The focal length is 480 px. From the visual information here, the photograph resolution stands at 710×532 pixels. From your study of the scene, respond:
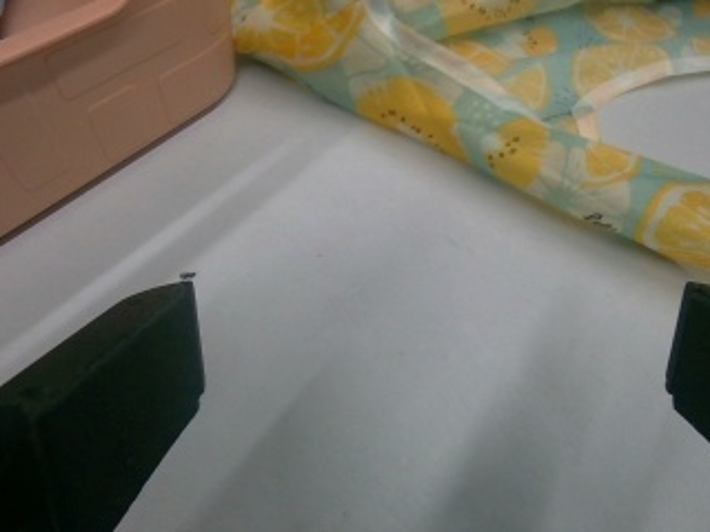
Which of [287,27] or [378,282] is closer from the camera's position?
[378,282]

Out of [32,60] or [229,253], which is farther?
[229,253]

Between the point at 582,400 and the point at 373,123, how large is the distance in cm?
12.3

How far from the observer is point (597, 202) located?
0.14m

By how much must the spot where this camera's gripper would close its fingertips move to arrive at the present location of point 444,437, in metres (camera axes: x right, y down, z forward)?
(0.005, 0.037, 0.010)

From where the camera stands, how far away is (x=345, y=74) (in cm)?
17.8

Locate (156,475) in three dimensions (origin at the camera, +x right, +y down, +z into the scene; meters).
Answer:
(-0.046, 0.049, 0.116)

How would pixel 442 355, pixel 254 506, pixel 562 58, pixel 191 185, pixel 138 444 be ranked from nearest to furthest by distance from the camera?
1. pixel 138 444
2. pixel 254 506
3. pixel 442 355
4. pixel 191 185
5. pixel 562 58

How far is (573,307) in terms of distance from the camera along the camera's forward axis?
0.473 ft

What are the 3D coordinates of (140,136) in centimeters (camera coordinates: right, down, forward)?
(-7.0, -4.3, 16.4)

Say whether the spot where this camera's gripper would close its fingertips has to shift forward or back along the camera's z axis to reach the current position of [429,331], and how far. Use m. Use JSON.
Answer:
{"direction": "forward", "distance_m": 0.026}

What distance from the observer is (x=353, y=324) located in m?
0.14

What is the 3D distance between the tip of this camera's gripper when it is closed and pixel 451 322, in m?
0.03

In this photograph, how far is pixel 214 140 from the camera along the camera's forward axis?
0.584ft

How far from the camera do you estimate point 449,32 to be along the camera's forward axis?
19.7 cm

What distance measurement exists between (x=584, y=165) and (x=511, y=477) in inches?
3.75

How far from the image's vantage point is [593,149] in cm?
14.7

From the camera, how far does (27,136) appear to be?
13.3 centimetres

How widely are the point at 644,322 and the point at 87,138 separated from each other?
17.7 cm

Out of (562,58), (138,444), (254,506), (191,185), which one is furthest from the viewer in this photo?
(562,58)

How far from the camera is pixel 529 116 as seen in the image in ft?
0.52

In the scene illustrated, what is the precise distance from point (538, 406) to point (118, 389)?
0.340 ft

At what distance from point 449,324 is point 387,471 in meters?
0.04

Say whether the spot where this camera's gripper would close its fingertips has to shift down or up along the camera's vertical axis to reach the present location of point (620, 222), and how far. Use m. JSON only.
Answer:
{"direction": "up", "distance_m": 0.021}

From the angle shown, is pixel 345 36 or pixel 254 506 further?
pixel 345 36

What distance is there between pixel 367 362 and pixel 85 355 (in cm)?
8.0

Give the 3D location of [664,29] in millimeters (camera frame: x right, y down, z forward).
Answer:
(160, -122, 236)
